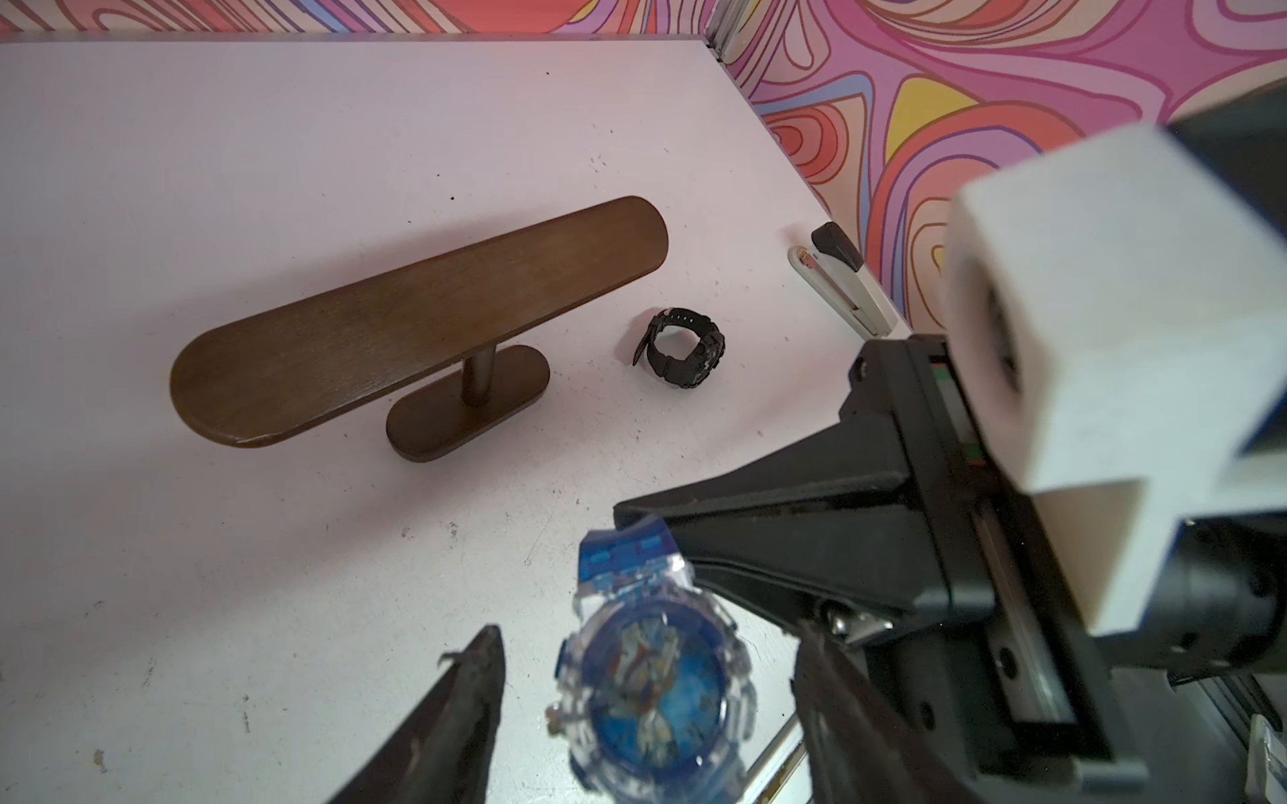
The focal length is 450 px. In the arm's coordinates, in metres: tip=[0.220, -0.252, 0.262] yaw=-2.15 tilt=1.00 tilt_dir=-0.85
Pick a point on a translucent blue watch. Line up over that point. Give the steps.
Translucent blue watch: at (651, 685)
Where the gripper would land: (646, 649)
Gap right in the picture ≈ 0.000 m
Gap up in the picture ≈ -0.006 m
Picture right, in the arm's axes = (cos(yaw), sin(yaw)) = (cos(-2.15), sin(-2.15)) = (-0.547, -0.837)
Picture up, in the arm's axes = (-sin(yaw), cos(yaw)) = (0.837, -0.547)
Move = gap right · picture right + gap up · picture up = 0.000 · (-0.547, -0.837) + (-0.006) · (0.837, -0.547) = (-0.005, 0.003) m
Goal = tip + move = (0.220, -0.252) + (-0.005, 0.003) = (0.215, -0.249) m
Distance to move = √((-0.005)² + 0.003²) = 0.006 m
Already lined up (within 0.02 m)? 0.006 < 0.02, so yes
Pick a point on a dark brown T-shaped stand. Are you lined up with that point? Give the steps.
Dark brown T-shaped stand: at (417, 320)
Where the gripper would land: (646, 649)
Gap right in the picture ≈ -0.073 m
Gap up in the picture ≈ 0.124 m
Picture right, in the arm's axes = (cos(yaw), sin(yaw)) = (cos(-2.15), sin(-2.15)) = (-0.547, -0.837)
Picture up, in the arm's axes = (-sin(yaw), cos(yaw)) = (0.837, -0.547)
Move = gap right · picture right + gap up · picture up = -0.073 · (-0.547, -0.837) + 0.124 · (0.837, -0.547) = (0.144, -0.007) m
Goal = tip + move = (0.220, -0.252) + (0.144, -0.007) = (0.364, -0.259) m
Distance to move = √(0.144² + (-0.007)²) = 0.144 m
Lined up (within 0.02 m)? 0.144 ≥ 0.02, so no
